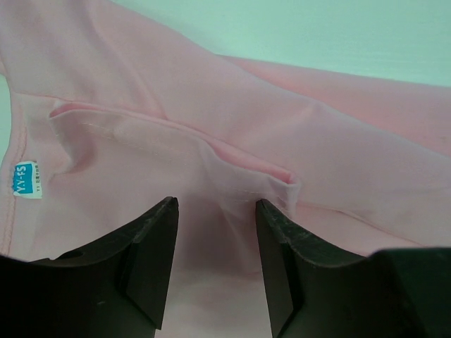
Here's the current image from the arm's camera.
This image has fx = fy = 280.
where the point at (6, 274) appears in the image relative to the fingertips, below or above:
below
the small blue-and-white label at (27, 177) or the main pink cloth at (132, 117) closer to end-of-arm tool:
main pink cloth
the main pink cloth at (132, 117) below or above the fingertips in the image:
above
